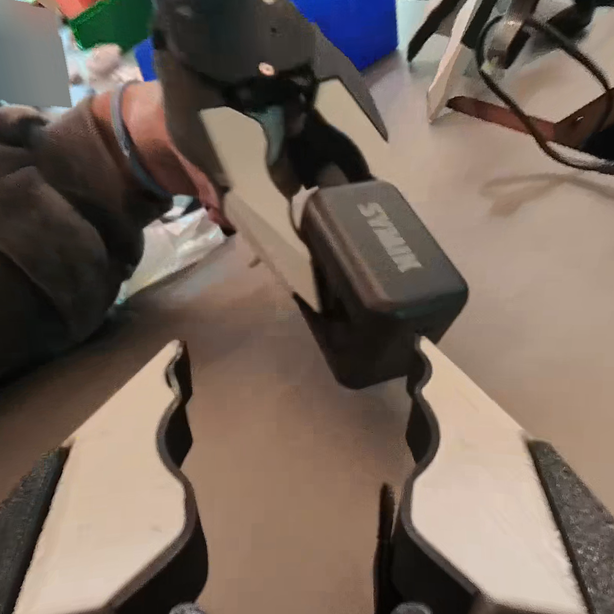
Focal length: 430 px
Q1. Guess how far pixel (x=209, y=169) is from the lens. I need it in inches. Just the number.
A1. 7.7

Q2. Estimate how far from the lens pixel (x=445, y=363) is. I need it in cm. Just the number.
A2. 11.5

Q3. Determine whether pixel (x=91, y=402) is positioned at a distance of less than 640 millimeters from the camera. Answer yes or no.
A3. yes

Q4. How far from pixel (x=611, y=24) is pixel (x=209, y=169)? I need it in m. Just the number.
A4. 0.442

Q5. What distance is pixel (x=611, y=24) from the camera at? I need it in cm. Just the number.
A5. 44.2

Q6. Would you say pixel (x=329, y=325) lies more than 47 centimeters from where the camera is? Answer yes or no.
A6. no

